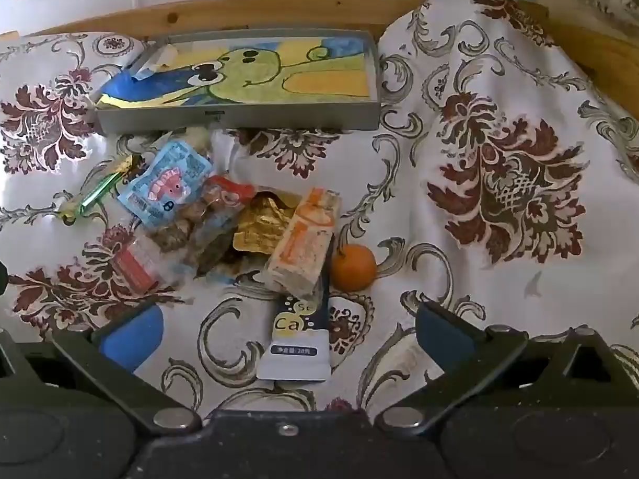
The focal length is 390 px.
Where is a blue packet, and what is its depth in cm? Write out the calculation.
Pixel: (164, 186)
Endpoints: (137, 217), (198, 153)
Apparent span = sqrt((198 - 137)^2 + (217 - 153)^2) = 88 px
Real span ≈ 8.9 cm
Distance = focal length * real span / apparent span = 390 * 8.9 / 88 = 39.4 cm
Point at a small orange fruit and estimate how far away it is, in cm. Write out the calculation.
Pixel: (353, 266)
Endpoints: (353, 244), (353, 291)
Apparent span = 291 - 244 = 47 px
Real span ≈ 3.6 cm
Distance = focal length * real span / apparent span = 390 * 3.6 / 47 = 29.9 cm
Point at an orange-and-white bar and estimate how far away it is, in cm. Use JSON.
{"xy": [303, 243], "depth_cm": 28.7}
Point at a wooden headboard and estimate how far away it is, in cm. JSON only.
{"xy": [258, 8], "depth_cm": 58.9}
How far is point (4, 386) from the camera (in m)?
0.05
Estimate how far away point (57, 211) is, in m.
0.39
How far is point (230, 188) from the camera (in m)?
0.38
